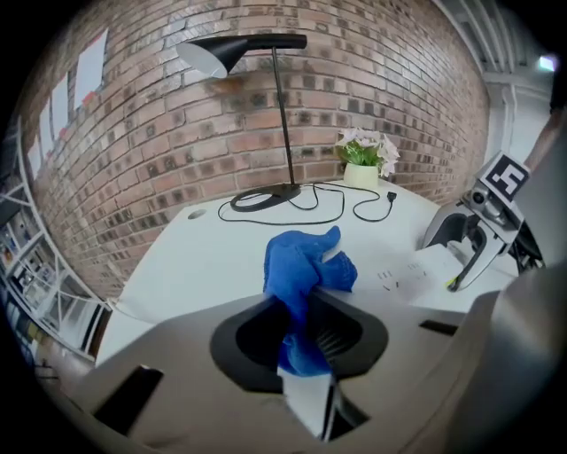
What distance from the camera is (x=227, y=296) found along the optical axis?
14.3cm

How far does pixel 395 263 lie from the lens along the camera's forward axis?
163 millimetres

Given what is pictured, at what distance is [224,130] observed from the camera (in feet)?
1.081

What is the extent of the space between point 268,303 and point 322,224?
0.660ft

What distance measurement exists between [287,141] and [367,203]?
0.270 metres

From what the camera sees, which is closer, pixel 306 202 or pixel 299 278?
pixel 299 278

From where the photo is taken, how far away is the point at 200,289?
149 millimetres

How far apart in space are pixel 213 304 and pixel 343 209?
29.6 centimetres

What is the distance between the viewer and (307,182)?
0.486 meters

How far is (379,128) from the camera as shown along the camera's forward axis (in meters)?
0.432

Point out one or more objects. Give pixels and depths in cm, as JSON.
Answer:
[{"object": "blue cloth", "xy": [303, 266], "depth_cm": 9.2}]

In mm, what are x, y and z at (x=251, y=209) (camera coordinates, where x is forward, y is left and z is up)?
(324, 109, 29)

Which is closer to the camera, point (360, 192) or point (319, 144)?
point (360, 192)

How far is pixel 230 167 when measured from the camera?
1.280 ft

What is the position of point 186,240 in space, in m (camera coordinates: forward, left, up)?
(0.240, 0.234, -0.043)

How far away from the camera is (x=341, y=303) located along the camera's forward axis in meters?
0.071

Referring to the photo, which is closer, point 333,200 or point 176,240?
point 176,240

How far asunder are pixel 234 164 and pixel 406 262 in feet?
1.617
